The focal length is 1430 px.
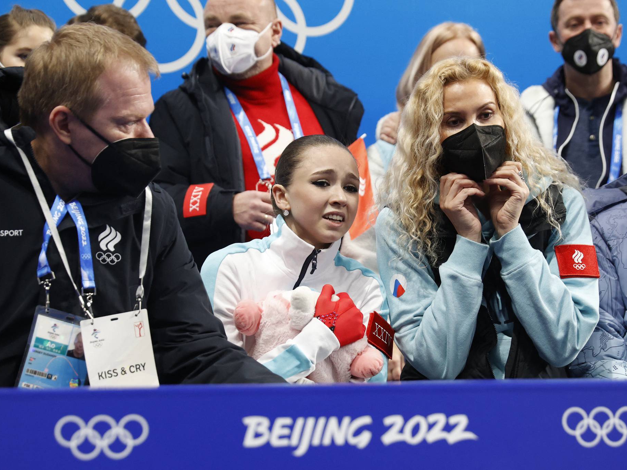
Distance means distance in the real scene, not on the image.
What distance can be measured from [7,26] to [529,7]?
3182 millimetres

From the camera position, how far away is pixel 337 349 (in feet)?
13.9

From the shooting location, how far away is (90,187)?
3.77 metres

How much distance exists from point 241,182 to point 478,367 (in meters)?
2.31

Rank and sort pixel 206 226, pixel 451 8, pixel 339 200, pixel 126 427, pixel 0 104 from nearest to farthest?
pixel 126 427
pixel 0 104
pixel 339 200
pixel 206 226
pixel 451 8

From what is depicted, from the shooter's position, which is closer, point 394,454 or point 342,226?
point 394,454

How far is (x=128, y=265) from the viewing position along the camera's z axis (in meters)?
3.78

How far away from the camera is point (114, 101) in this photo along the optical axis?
365 centimetres

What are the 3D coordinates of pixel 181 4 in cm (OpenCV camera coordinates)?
(-76, -132, 823)

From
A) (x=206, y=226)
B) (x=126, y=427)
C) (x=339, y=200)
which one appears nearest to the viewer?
(x=126, y=427)

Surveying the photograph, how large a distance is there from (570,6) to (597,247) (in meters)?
2.64

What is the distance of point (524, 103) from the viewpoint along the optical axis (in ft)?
24.1

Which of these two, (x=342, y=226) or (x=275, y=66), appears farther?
(x=275, y=66)

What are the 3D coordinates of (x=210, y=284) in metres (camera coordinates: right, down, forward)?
(-0.34, 0.16, 4.69)

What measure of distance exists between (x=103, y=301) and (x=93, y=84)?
1.83ft

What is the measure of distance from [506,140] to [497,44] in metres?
3.78

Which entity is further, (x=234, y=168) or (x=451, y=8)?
(x=451, y=8)

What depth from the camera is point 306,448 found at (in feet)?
7.22

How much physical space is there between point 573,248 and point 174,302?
1.36 meters

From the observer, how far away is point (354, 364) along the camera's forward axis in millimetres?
4254

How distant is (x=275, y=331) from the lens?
4.30 m

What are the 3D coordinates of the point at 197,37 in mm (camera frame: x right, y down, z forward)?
(-669, -1137, 8259)

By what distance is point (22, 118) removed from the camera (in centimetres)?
375
